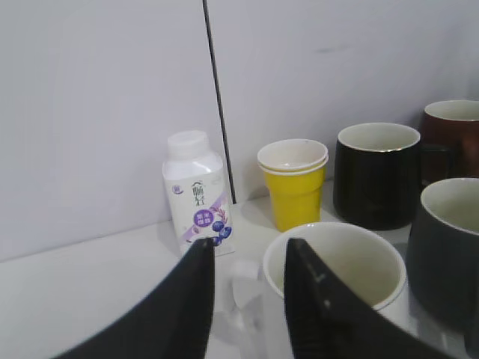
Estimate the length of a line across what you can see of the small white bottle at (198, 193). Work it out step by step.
Actual size ≈ 5.4 cm
Endpoints: (168, 198), (225, 189)
Apparent size = √((225 - 168)² + (198 - 189)²) = 58 px
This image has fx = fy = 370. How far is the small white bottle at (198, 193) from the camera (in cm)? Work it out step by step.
Distance from the camera = focal length × actual size / apparent size = 370 × 5.4 / 58 = 34.4 cm
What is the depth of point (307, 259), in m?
0.100
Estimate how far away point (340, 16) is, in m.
0.416
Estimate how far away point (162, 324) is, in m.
0.072
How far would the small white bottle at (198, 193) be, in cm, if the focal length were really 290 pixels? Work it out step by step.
Distance from the camera = focal length × actual size / apparent size = 290 × 5.4 / 58 = 27.0 cm
